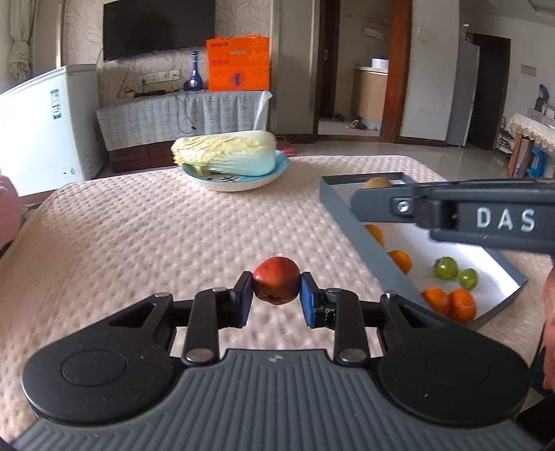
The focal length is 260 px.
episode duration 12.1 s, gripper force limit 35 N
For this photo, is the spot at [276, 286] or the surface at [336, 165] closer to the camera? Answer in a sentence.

Looking at the spot at [276, 286] and the surface at [336, 165], what sits nearer the lens is the spot at [276, 286].

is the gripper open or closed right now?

Closed on a round object

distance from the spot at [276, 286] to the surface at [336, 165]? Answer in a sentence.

As the crow flies, the spot at [276, 286] to the surface at [336, 165] is 470 mm.

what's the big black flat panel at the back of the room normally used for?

It looks like a TV, which is used for watching video.

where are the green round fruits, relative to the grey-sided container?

They are inside the grey-sided container, next to some orange fruits.

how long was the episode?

12.1 s

